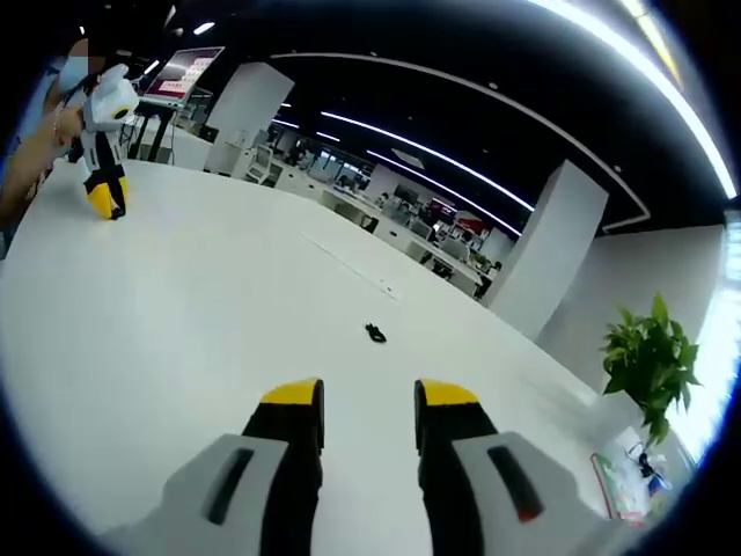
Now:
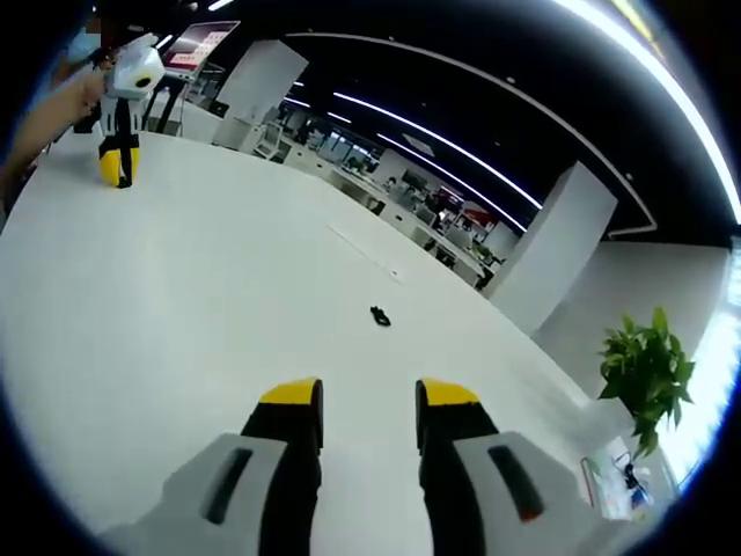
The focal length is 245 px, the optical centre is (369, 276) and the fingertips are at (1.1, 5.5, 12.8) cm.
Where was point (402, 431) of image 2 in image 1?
[400, 436]
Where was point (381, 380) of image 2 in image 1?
[378, 392]
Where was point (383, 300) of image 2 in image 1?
[378, 317]
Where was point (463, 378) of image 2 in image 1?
[462, 379]
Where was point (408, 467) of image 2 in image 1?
[407, 470]
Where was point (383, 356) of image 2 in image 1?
[380, 369]
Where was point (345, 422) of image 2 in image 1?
[344, 431]
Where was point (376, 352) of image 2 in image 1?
[373, 366]
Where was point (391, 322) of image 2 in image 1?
[386, 338]
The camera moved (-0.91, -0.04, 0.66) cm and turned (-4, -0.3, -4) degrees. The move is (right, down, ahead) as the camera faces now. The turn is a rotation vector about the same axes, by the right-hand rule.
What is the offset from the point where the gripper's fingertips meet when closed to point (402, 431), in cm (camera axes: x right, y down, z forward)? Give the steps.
In image 1: (400, 436)
Lens distortion: too large to triangulate
Estimated depth ~ 17.0 cm
Right of the camera ~ 2.7 cm
Down from the camera ~ 12.7 cm
From the fingertips = (right, down, depth) - fingertips = (2.7, 12.7, 17.0) - (1.1, 5.5, 12.8) = (1.6, 7.2, 4.2) cm
If I closed now, would that point be between the fingertips? no
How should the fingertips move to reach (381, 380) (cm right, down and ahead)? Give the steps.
In image 1: (378, 392)
Lens distortion: small
With the camera's turn undone = (378, 392) rotated by (4, 0.3, 4) degrees = (372, 372)
Shift in x = 372 - 381 = -9 px, too small to triangulate
Estimated depth ~ 21.5 cm
Right of the camera ~ 1.1 cm
Down from the camera ~ 9.8 cm
From the fingertips = (right, down, depth) - fingertips = (1.1, 9.8, 21.5) - (1.1, 5.5, 12.8) = (0.0, 4.3, 8.7) cm
If I closed now, would that point be between the fingertips? no
